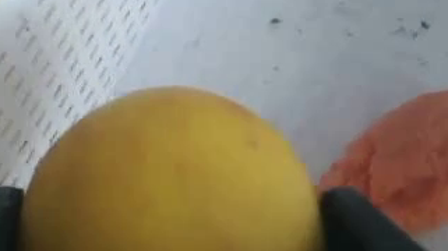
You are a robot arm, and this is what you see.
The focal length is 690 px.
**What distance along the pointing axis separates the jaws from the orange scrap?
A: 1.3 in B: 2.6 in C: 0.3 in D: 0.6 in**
B

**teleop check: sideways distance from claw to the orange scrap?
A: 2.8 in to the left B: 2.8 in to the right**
B

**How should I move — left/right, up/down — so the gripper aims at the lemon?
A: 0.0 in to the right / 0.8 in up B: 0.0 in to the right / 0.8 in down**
A

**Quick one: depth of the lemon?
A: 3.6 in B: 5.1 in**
A

